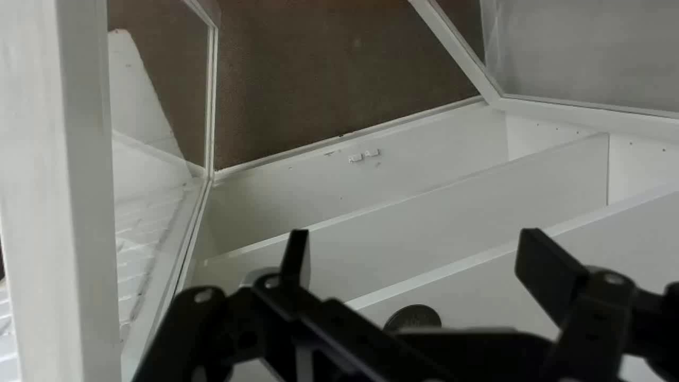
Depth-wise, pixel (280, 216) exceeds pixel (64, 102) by 1.11 meters.
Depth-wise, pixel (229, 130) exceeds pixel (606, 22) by 0.37 meters.
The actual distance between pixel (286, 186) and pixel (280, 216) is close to 0.10 meters.
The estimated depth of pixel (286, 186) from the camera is 1.24 meters.
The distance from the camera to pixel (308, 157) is 1.23 meters.
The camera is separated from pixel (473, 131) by 1.33 meters.
